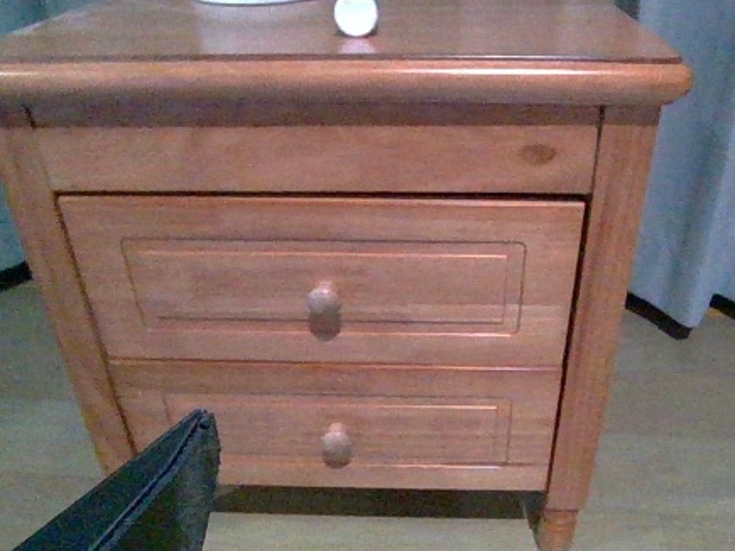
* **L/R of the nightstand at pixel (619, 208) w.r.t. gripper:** Right.
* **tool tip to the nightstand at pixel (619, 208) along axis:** 35.6 cm.
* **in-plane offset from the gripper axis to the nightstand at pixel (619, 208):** Right by 12.0 cm and down by 11.8 cm.
